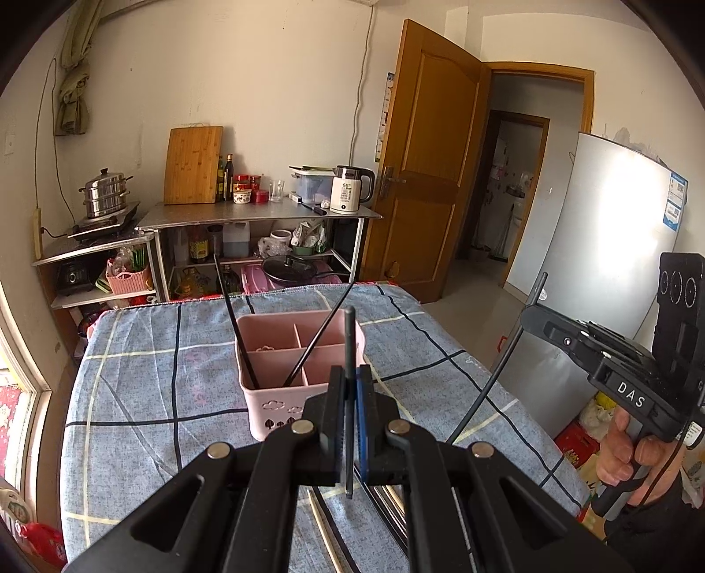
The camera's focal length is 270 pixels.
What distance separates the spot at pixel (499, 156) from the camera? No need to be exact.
About 2.8 metres.
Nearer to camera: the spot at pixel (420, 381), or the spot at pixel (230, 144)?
The spot at pixel (420, 381) is in front.
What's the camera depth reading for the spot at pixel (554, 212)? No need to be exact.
The camera is 2.0 metres from the spot at pixel (554, 212).
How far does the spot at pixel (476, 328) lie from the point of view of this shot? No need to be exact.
The spot at pixel (476, 328) sits about 1.9 metres away.
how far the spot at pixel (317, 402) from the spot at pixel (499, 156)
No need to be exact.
Roughly 3.9 metres.
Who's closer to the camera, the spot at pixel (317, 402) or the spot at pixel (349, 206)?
the spot at pixel (317, 402)
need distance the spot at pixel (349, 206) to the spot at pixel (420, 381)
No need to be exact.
Straight line: 1.0 metres.
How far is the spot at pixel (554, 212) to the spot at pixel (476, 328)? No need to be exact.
I get 1.5 metres.
